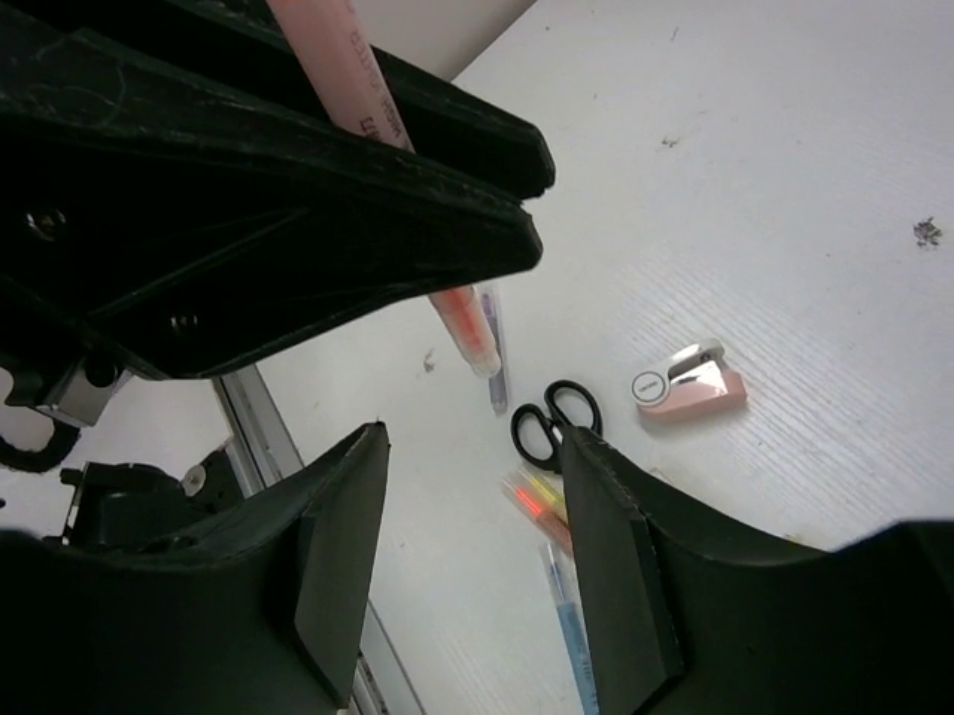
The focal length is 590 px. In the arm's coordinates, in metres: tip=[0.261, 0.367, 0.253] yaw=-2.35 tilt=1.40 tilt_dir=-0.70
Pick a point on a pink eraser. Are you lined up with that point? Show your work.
Pink eraser: pixel (689, 392)
Where the gripper would land if lowered straight down: (658, 584)
Error right in the image ≈ 0.039 m
Error up in the image ≈ 0.106 m
Image right, in the arm's axes = (cos(yaw), sin(yaw)) = (cos(-2.35), sin(-2.35)) = (-0.703, -0.711)
Image up, in the arm's axes = (-sin(yaw), cos(yaw)) = (0.711, -0.703)
Move = error right * image right + error up * image up = 0.039 * (-0.703, -0.711) + 0.106 * (0.711, -0.703) = (0.048, -0.102) m
New position = tip + move = (0.261, 0.367) + (0.048, -0.102) = (0.309, 0.265) m
Distance to move = sqrt(0.048^2 + (-0.102)^2) = 0.113 m
Lined up (within 0.02 m)? 0.113 >= 0.02, so no
